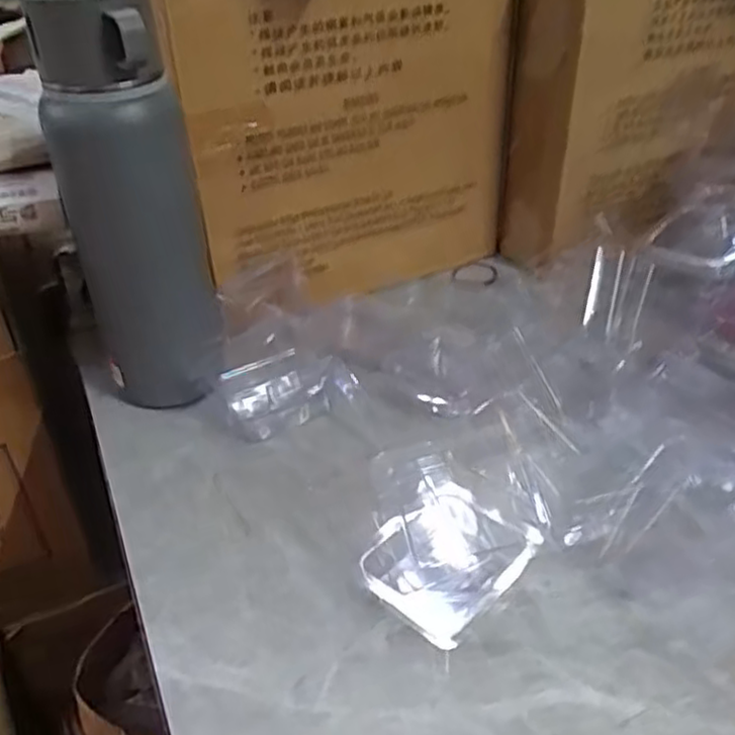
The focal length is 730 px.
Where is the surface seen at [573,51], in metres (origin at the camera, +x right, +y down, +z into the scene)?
(0.157, -0.240, 0.560)

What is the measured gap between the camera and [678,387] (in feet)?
1.60

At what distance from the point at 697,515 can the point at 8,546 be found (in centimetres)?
68.9

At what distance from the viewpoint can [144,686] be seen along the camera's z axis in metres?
0.74

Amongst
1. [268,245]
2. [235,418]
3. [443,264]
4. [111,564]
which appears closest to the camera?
[235,418]

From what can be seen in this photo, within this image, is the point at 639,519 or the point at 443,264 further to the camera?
the point at 443,264

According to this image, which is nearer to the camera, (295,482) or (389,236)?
(295,482)

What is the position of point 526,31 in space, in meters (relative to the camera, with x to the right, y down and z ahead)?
(0.131, -0.276, 0.607)

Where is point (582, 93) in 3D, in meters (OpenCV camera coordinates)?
(0.168, -0.214, 0.575)

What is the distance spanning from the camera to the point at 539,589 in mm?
396

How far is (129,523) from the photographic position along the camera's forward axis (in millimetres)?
454

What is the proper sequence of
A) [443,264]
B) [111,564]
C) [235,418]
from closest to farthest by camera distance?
[235,418]
[443,264]
[111,564]

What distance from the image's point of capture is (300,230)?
2.002 ft

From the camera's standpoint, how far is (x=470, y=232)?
0.68 metres

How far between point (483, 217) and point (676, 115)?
185 millimetres

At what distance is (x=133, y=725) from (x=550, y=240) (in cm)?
58.7

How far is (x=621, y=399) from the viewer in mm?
499

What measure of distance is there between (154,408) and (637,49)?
47.0 cm

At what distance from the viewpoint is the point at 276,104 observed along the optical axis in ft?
1.81

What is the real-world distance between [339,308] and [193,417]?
15.1 centimetres

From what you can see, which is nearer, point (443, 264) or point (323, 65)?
point (323, 65)

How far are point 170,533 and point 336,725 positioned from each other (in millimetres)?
164

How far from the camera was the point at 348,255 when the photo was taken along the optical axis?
2.115 ft
